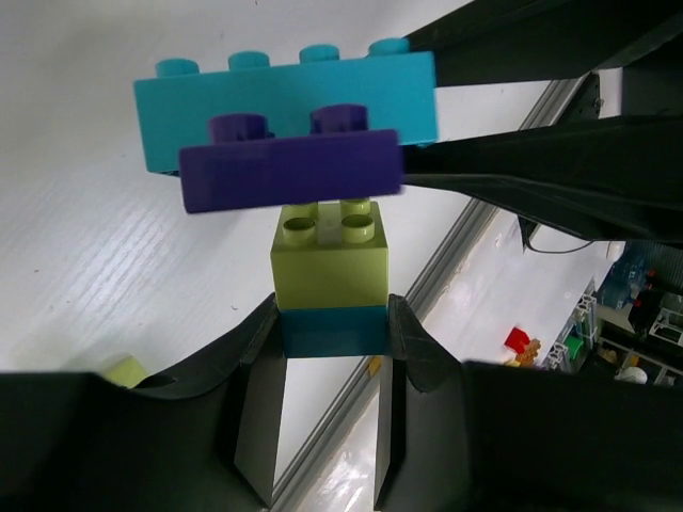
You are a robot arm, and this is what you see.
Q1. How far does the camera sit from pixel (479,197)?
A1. 126 millimetres

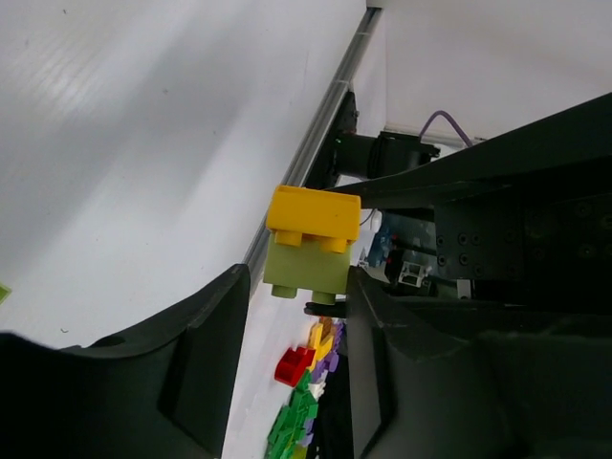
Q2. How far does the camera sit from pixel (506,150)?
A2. 137 millimetres

